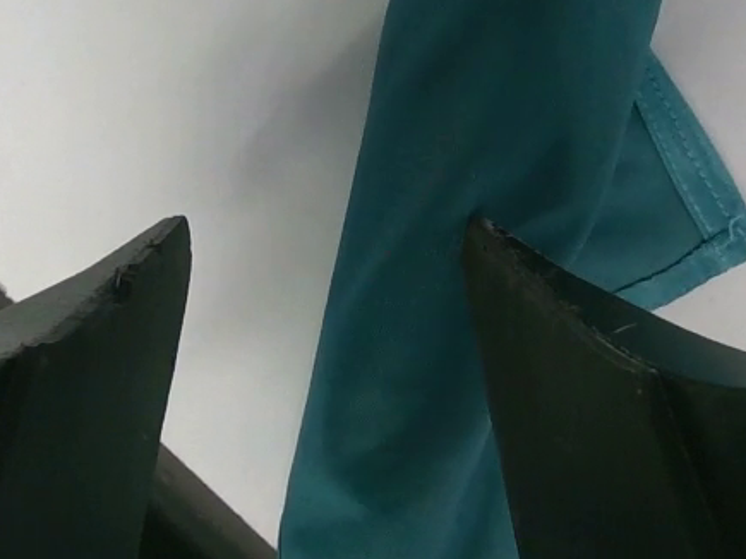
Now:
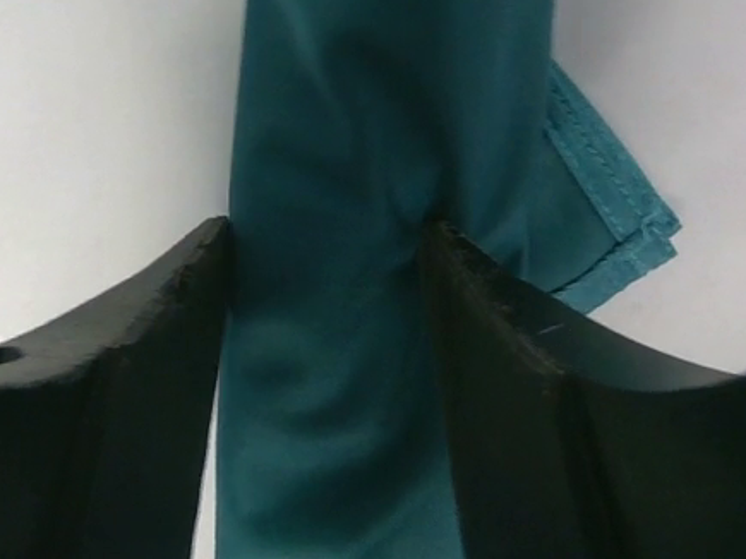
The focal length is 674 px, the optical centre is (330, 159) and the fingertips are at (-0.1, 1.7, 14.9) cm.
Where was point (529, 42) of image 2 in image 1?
[622, 40]
